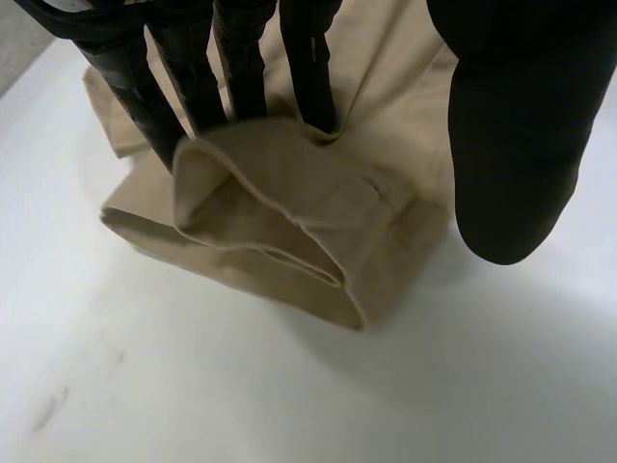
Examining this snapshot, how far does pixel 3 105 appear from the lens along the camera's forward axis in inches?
20.66

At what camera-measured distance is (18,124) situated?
47.4 cm

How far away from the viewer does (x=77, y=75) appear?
47.3 cm

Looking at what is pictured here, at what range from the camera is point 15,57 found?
0.568 m

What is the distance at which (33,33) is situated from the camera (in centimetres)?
57.2
